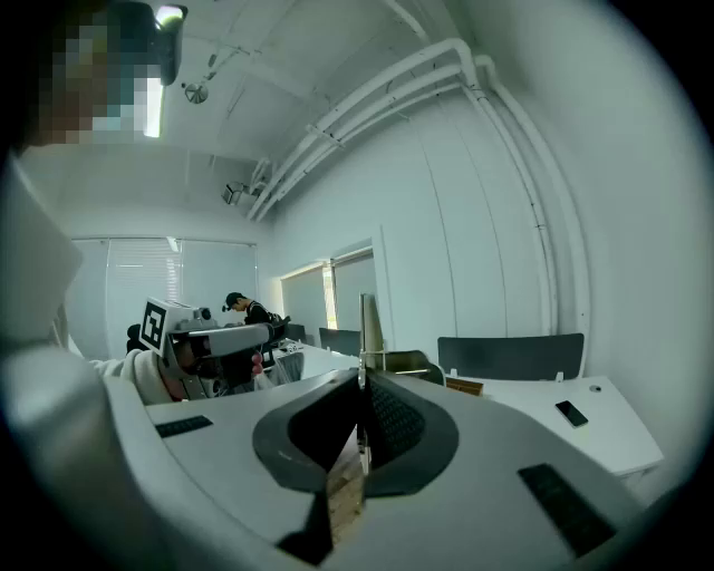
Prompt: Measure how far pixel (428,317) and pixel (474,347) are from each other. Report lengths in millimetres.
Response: 361 millimetres

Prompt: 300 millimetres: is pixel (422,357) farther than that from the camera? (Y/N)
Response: N

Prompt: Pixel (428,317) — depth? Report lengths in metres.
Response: 1.094 metres

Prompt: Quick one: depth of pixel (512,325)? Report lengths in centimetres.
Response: 75.3 centimetres

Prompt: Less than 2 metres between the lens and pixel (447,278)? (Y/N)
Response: Y

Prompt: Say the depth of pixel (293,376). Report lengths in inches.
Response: 33.3 inches

